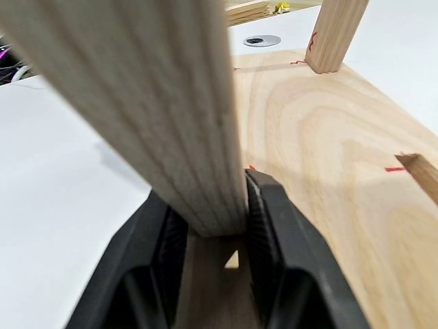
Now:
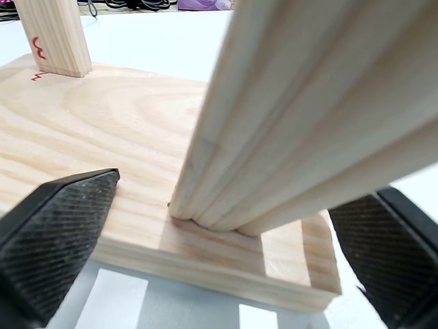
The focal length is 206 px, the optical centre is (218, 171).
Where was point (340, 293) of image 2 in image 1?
out of view
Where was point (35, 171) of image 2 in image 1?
out of view
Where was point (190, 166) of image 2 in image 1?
moved
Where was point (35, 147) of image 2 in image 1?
out of view
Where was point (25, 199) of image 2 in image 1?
out of view
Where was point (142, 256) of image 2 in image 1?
out of view
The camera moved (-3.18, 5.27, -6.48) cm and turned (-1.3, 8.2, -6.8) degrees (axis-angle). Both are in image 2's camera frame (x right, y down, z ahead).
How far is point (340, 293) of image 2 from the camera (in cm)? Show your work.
Same point in image 1: out of view, so can't triangulate
Depth ~ 8.0 cm
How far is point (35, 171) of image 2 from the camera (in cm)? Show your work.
Same point in image 1: out of view, so can't triangulate
Depth ~ 10.0 cm
